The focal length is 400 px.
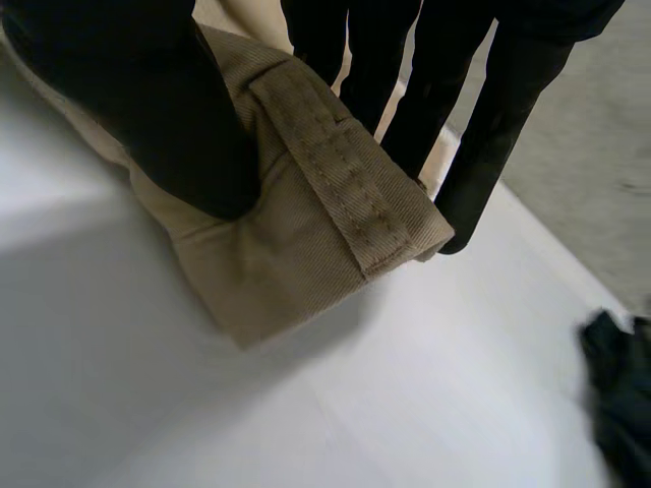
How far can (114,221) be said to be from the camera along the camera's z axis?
128 mm

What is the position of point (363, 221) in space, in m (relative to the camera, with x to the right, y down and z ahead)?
(0.010, -0.005, 0.093)

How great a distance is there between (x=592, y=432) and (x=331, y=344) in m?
0.189

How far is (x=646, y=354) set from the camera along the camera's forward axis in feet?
0.853

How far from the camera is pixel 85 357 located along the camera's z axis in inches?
3.84

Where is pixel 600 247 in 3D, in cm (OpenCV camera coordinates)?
(38.8, 0.9, 55.3)

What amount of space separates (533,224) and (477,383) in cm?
41.3

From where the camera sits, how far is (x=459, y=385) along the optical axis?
18.4 cm

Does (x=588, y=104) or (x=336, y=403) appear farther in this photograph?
(x=588, y=104)

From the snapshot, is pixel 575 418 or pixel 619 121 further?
pixel 619 121

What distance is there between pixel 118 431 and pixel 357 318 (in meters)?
0.101

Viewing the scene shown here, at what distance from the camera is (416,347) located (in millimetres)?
183

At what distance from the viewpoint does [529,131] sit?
554 millimetres

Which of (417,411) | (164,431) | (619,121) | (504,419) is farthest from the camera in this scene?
(619,121)

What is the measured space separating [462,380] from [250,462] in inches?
4.65

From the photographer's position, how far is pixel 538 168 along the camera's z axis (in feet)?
1.846

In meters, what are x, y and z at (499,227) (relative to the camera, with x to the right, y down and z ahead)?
(0.181, -0.014, 0.406)

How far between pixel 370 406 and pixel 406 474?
0.94 inches

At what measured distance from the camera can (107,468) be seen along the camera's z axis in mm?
86

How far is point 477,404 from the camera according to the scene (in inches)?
7.21

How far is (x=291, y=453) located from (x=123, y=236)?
8.3 cm

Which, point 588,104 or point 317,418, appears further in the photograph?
point 588,104

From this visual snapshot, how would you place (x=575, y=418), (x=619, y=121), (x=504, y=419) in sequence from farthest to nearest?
1. (x=619, y=121)
2. (x=575, y=418)
3. (x=504, y=419)
